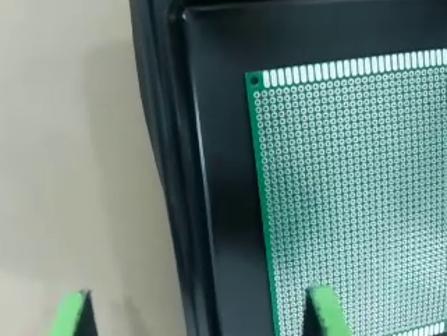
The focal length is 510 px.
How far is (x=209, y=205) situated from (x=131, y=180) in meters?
0.028

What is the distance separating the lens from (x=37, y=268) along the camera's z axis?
0.582 feet

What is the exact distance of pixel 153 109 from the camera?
0.445 feet

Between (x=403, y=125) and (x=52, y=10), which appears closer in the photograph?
(x=52, y=10)

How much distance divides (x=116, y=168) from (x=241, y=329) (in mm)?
80

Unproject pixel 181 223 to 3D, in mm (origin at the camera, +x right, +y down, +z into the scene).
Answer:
(-12, 16, 144)

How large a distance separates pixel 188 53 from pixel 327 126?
5.4 cm

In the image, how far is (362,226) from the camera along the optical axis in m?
0.183

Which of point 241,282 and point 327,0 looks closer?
point 327,0

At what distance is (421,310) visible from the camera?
0.198 m

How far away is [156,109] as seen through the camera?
136 millimetres

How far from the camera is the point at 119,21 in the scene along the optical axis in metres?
0.157

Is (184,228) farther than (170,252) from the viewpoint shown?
No

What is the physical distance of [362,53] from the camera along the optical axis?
0.543 ft

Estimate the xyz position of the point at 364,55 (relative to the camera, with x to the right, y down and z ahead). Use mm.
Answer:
(49, -39, 166)

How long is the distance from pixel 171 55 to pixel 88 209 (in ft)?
0.223

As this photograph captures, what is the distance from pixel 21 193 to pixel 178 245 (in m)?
0.064

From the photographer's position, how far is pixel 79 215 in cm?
17.3

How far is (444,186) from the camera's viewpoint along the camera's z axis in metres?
0.182

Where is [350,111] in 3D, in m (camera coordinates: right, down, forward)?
(0.044, -0.020, 0.171)
